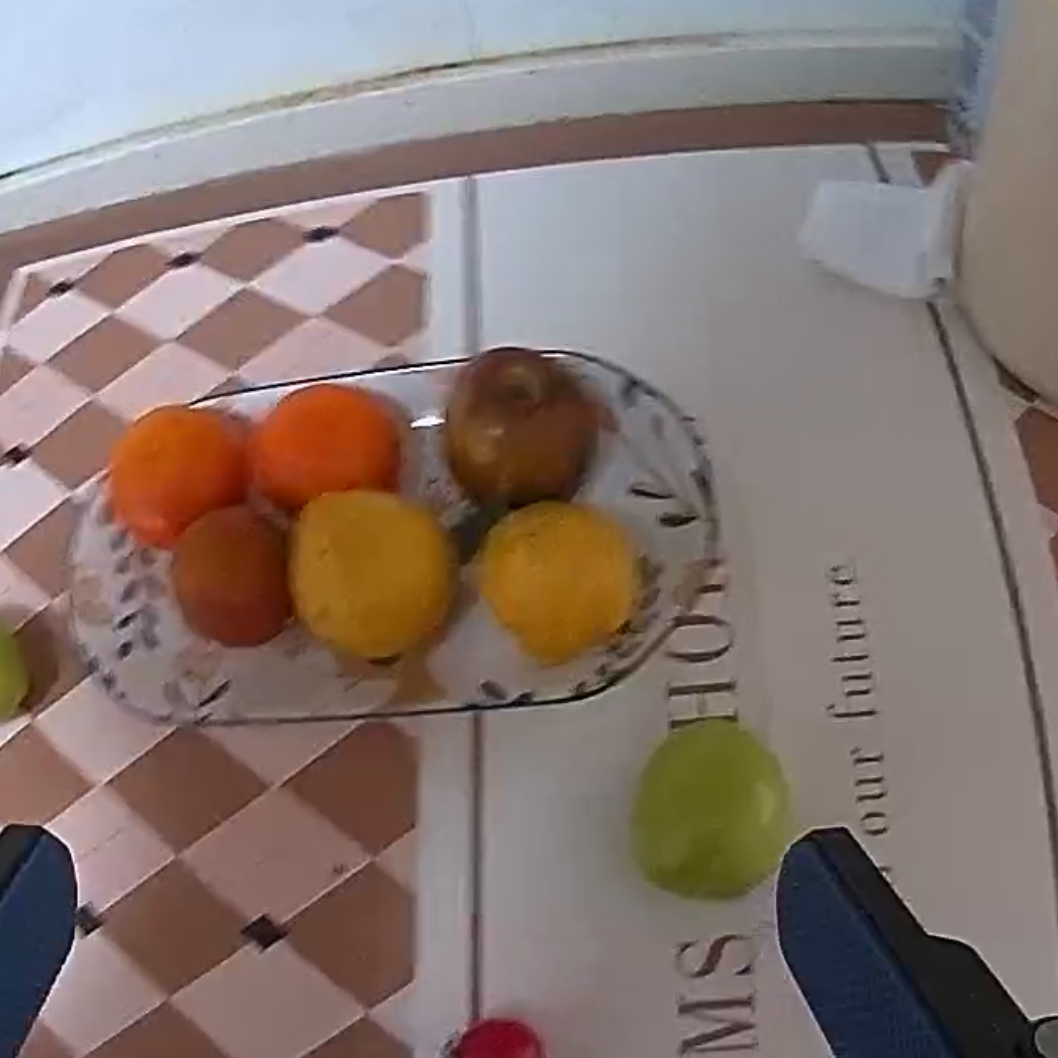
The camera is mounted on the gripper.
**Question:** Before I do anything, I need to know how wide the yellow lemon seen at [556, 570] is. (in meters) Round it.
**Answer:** 0.05 meters

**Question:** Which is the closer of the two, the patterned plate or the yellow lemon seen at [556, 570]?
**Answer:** the yellow lemon

